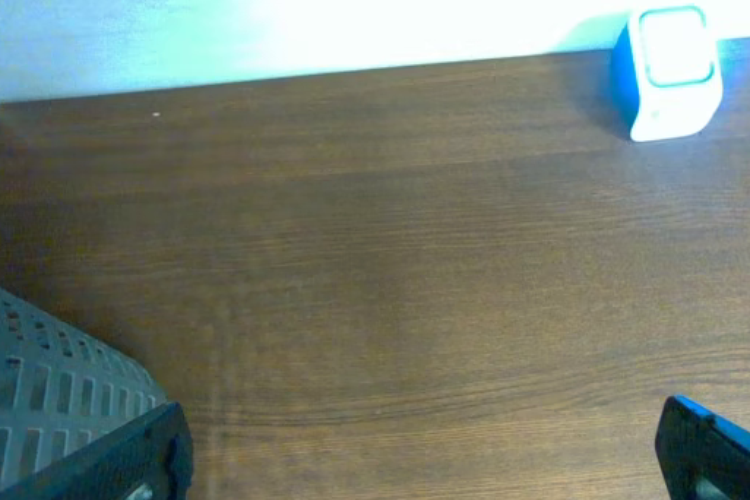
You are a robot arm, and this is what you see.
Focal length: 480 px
To be level with the grey gridded bin at (53, 389), the gripper must still advance 15.2 cm.
The sideways correction needed to align the end effector with the grey gridded bin at (53, 389) is 22.9 cm to the left.
